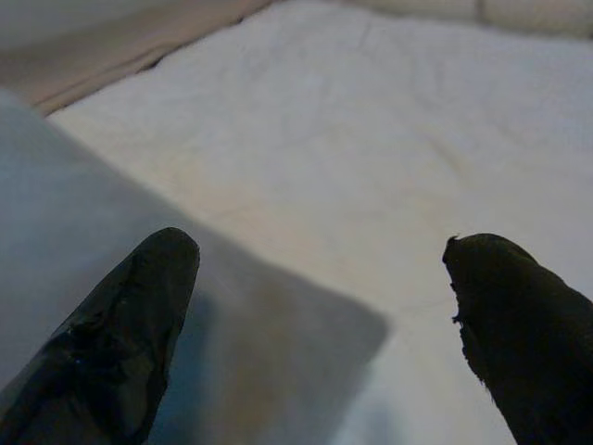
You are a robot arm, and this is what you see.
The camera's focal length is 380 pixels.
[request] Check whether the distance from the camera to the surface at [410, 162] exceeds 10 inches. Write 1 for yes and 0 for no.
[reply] 1
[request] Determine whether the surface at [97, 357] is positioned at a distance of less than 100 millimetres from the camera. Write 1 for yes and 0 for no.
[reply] 1
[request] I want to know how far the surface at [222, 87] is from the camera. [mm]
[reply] 551 millimetres
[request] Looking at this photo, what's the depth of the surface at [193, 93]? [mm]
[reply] 535 millimetres
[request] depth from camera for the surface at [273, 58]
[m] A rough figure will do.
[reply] 0.64 metres
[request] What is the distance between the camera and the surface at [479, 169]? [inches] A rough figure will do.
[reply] 17 inches
